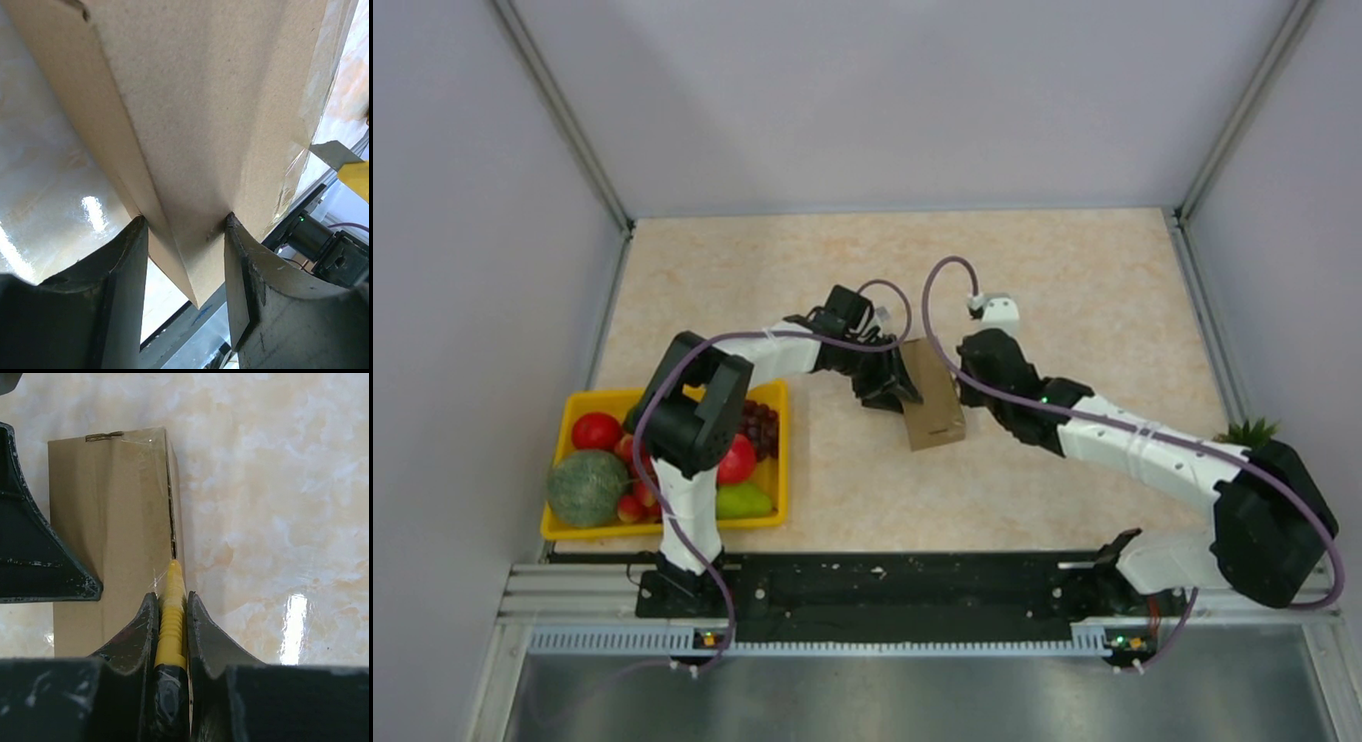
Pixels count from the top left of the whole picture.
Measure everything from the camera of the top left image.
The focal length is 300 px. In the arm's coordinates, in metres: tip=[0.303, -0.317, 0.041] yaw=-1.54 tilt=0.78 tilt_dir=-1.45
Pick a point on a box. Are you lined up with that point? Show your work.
Box: pixel (202, 115)
Spot straight below the gripper: (185, 223)
Gap right in the picture ≈ -0.015 m, after correcting for the viewing angle (in raw pixels, the point is right of the landing spot)
Gap up in the picture ≈ 0.079 m
Picture right, in the arm's axes = (cos(yaw), sin(yaw)) = (cos(-1.54), sin(-1.54)) = (0.031, -1.000)
Picture up, in the arm's axes = (-sin(yaw), cos(yaw)) = (1.000, 0.031)
Move = gap right × picture right + gap up × picture up = -0.015 × (0.031, -1.000) + 0.079 × (1.000, 0.031) = (0.079, 0.017) m
New position = tip + move = (0.303, -0.317) + (0.079, 0.017) = (0.382, -0.300) m
Distance to move = √(0.079² + 0.017²) = 0.081 m
Lined up (within 0.02 m)? 0.081 ≥ 0.02, so no
